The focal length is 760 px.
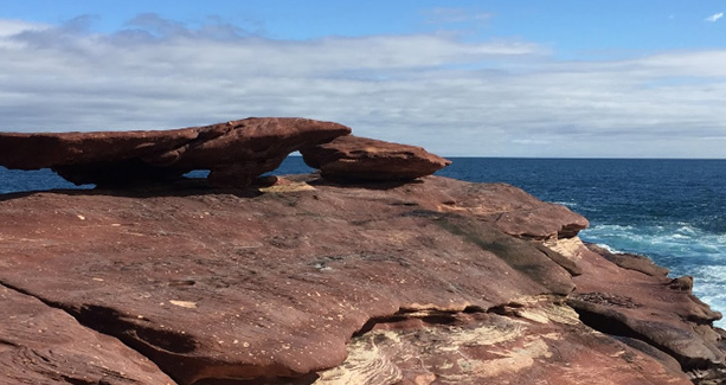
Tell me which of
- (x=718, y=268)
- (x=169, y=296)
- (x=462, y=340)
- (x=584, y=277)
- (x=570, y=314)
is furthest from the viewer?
(x=718, y=268)

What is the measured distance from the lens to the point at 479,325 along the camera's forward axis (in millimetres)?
17028

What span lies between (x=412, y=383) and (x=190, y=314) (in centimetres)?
470

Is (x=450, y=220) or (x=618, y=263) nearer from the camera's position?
(x=450, y=220)

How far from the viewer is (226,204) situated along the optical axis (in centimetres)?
1991

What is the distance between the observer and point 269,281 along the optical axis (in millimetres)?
14697

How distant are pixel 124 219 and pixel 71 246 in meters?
2.21

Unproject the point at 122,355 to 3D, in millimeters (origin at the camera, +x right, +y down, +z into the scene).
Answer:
(-3638, 2474, 11492)

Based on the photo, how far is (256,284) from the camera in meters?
14.5

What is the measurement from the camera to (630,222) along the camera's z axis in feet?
194

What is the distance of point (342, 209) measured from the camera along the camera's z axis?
872 inches

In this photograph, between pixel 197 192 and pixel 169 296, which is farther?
pixel 197 192

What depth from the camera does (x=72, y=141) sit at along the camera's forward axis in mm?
18432

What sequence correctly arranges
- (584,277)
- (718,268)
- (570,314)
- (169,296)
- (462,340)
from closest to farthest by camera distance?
(169,296)
(462,340)
(570,314)
(584,277)
(718,268)

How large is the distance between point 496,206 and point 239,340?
16.0 metres

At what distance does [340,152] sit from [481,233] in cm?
624

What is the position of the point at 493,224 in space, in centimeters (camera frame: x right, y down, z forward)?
(407, 100, 2378)

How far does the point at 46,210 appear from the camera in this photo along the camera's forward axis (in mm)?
17356

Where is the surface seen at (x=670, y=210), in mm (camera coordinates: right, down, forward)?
(28153, 1631, 69665)

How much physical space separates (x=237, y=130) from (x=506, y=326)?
9129mm

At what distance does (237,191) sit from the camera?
21486 millimetres

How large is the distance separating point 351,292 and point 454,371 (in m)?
2.69

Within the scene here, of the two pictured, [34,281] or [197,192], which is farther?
[197,192]
